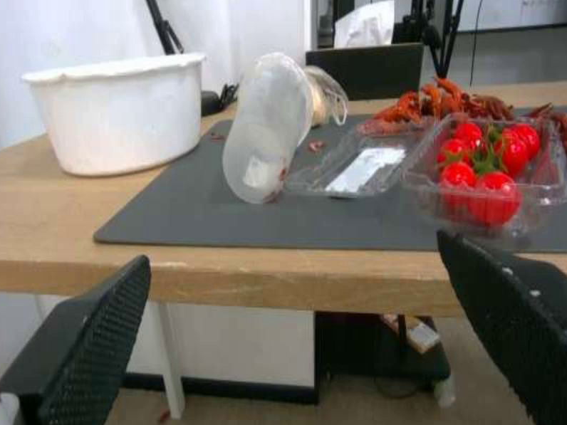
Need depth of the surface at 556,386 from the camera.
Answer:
Roughly 7.6 centimetres.
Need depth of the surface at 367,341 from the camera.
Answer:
Roughly 125.1 centimetres.
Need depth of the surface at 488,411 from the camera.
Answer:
Roughly 114.0 centimetres.
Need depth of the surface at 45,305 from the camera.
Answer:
Roughly 94.8 centimetres.
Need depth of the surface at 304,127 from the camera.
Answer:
Roughly 40.2 centimetres.
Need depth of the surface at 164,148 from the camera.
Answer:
Roughly 42.2 centimetres.
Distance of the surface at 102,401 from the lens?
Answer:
Roughly 8.4 centimetres.
